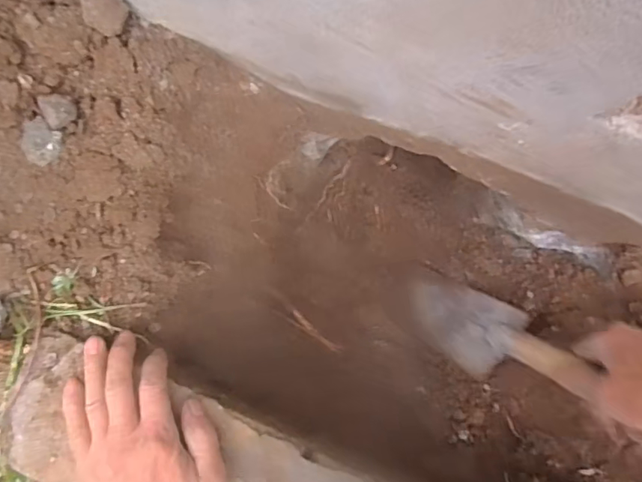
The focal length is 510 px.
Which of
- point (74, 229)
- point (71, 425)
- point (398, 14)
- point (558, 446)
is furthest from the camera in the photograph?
point (558, 446)

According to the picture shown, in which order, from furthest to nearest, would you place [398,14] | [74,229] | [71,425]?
[74,229], [71,425], [398,14]

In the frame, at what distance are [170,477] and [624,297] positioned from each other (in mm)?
460

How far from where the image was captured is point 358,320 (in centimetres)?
63.6

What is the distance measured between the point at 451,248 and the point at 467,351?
136 millimetres

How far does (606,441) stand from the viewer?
1.756 ft

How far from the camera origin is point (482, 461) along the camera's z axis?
0.566 meters

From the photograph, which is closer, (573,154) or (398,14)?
(398,14)

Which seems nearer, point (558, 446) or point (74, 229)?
point (74, 229)

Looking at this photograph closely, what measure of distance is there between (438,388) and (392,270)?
6.04 inches

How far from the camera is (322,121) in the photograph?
0.522 meters

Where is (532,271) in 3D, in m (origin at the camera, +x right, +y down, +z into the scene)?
(0.225, 0.033, 0.613)

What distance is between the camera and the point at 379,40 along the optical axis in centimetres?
32.9

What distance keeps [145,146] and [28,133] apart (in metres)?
0.098

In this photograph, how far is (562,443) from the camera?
0.551 meters

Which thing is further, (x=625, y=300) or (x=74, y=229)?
(x=625, y=300)

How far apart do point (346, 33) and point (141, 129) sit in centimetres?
18.6

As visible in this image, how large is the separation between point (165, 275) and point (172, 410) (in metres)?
0.115

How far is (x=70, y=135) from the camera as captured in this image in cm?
40.5

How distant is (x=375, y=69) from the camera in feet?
1.203

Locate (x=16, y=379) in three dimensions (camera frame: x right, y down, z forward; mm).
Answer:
(-255, 116, 397)

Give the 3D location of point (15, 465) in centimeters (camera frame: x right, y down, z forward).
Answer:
(-24.4, 18.0, 37.9)

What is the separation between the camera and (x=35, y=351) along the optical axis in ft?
1.290
